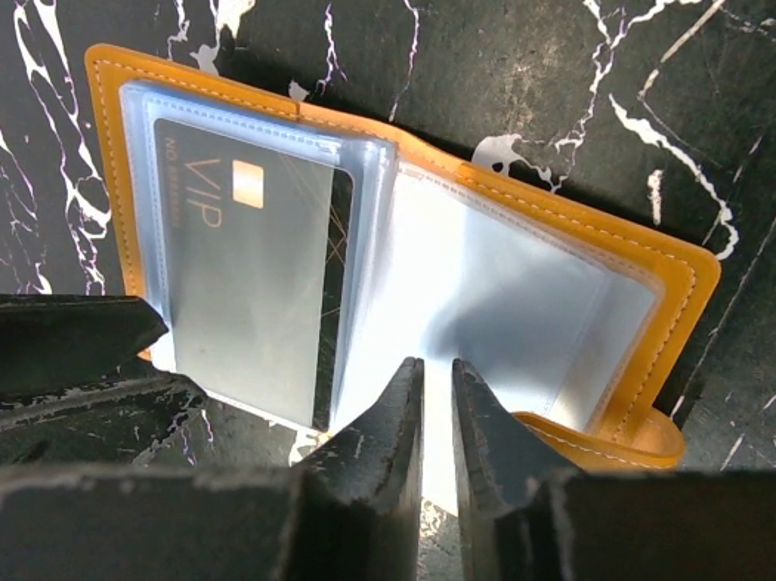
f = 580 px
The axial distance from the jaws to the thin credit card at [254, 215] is 2.9 centimeters.
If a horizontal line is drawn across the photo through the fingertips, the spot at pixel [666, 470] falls below it.
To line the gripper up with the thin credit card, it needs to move 4.6 centimeters to the left.
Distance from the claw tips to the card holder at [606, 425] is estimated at 4.3 centimeters.
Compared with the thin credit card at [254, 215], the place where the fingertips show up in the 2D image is lower.
